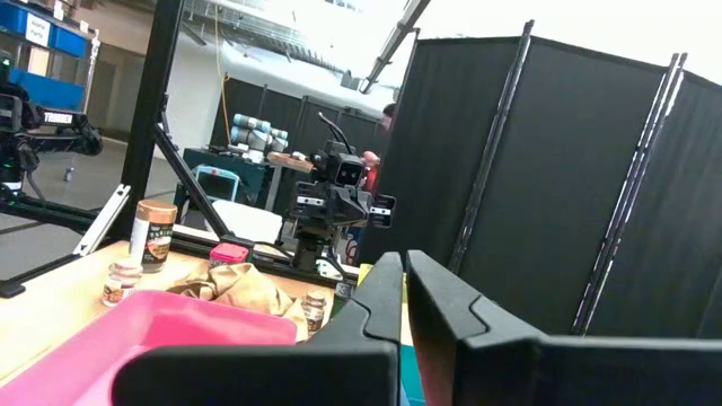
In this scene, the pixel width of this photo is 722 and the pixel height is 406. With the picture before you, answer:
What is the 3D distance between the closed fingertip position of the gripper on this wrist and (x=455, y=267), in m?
1.432

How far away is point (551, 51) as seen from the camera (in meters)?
1.326

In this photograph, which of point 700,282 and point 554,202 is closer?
point 554,202

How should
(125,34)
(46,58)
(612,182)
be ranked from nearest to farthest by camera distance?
(612,182) < (46,58) < (125,34)

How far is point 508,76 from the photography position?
137.5 centimetres

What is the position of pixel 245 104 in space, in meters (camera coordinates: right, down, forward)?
(-1.523, -1.306, 4.719)

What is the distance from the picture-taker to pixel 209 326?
0.424m

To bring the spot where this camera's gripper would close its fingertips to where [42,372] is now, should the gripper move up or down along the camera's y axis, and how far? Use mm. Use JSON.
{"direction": "down", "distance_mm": 106}

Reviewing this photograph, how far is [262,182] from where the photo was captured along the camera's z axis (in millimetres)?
2731

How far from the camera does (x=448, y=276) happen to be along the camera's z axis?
0.086m

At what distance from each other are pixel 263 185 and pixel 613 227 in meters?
2.233

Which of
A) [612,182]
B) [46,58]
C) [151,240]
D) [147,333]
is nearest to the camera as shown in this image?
[147,333]

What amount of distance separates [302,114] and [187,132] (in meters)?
1.582

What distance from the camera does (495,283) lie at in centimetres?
146.1

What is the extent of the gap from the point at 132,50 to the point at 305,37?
2115 millimetres

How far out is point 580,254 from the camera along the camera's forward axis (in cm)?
141.1

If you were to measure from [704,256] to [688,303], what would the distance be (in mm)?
206

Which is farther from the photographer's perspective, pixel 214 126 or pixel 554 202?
pixel 214 126

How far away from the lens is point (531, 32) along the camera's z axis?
1329 mm

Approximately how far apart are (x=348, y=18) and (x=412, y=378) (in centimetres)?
346.4

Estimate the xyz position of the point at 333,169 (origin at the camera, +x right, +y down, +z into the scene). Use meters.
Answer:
(-0.051, -0.061, 0.634)

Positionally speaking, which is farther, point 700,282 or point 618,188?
point 700,282

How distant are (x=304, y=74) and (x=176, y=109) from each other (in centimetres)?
173.1

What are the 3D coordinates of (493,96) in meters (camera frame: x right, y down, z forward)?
(0.506, -0.420, 1.408)

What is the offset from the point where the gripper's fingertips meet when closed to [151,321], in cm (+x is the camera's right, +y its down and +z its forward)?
(-25.2, 11.6, 30.6)

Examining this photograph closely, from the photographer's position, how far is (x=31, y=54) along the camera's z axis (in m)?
3.886

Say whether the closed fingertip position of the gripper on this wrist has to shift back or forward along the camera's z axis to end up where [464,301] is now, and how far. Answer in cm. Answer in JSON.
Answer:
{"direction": "back", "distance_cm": 3.6}
